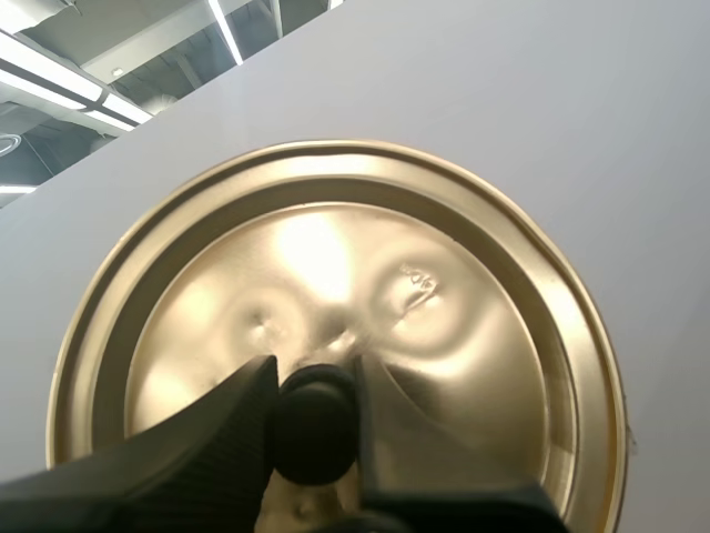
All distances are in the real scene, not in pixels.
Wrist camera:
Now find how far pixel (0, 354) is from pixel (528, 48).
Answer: approximately 51.6cm
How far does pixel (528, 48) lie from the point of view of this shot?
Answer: approximately 38.1cm
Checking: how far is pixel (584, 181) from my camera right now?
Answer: approximately 39.5cm
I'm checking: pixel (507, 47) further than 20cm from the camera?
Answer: yes
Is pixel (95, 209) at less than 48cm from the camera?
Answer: yes
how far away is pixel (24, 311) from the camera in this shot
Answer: approximately 33.7cm
